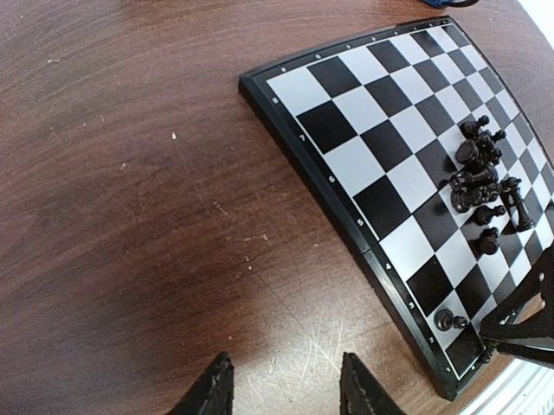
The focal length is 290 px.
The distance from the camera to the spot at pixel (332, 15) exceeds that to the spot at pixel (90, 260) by 8 centimeters.
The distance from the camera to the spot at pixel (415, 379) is 18 centimeters.
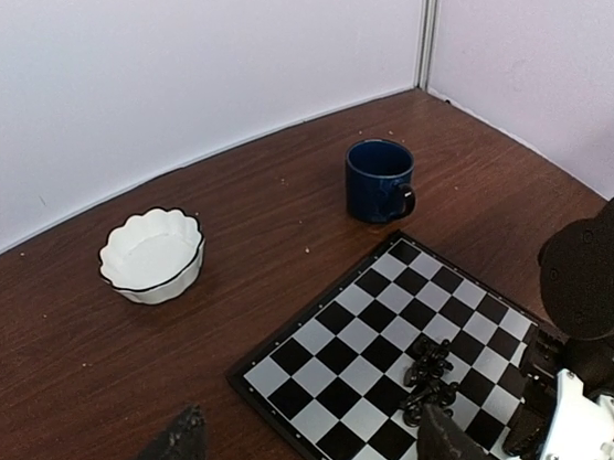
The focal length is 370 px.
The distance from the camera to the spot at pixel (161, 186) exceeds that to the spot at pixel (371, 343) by 23 centimeters.
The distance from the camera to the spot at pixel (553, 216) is 50 centimeters.
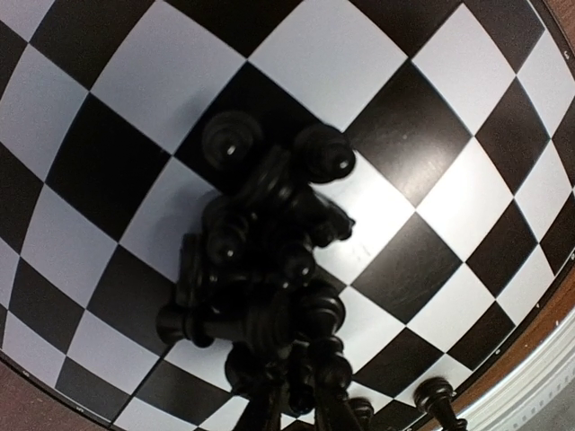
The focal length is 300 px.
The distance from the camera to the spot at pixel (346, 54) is 7 centimeters.
